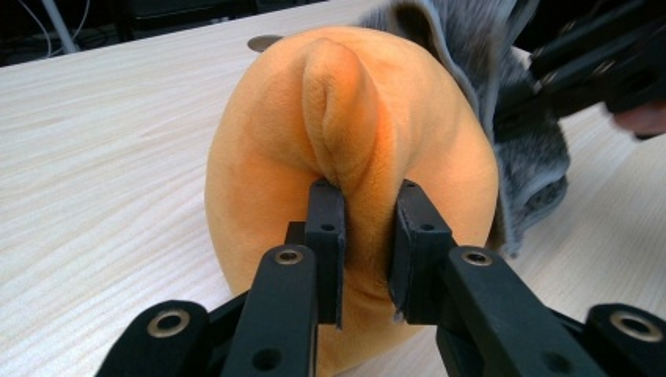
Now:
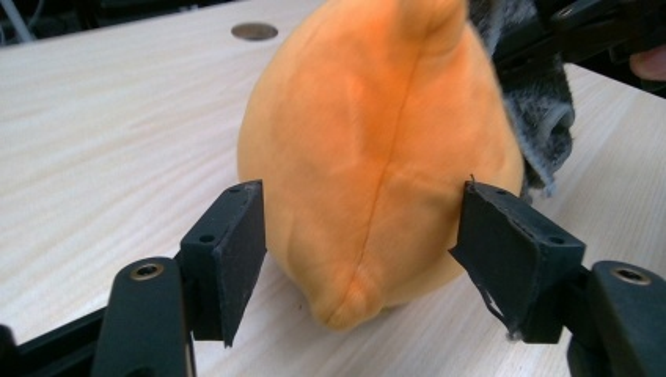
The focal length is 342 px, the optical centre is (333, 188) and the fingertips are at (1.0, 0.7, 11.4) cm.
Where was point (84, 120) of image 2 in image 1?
[101, 127]
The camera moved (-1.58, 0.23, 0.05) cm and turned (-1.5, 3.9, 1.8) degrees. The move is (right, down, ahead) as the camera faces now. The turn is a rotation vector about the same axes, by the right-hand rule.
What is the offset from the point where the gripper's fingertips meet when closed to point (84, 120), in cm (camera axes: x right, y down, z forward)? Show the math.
Same point in image 1: (101, 127)
Lens distortion: small
Corrected for the turn = (101, 127) rotated by (1.5, -3.9, -1.8) degrees = (62, 122)
Parallax in x = 62 - 84 = -22 px
Pixels from centre = 62 - 333 = -271 px
Depth = (focal length * move right - pixels from centre * move ahead) / parallax = (342 * (-1.58) - (-271) * 0.05) / (-22) = (-540.36 - (-13.55)) / (-22) = -526.81 / (-22) = 23.9 cm
Right of the camera ≈ -17.6 cm
Down from the camera ≈ -4.9 cm
Offset = (right, down, depth) - fingertips = (-17.6, -4.9, 23.9) - (1.0, 0.7, 11.4) = (-18.6, -5.6, 12.5) cm
Is that point where the fingertips would close? no
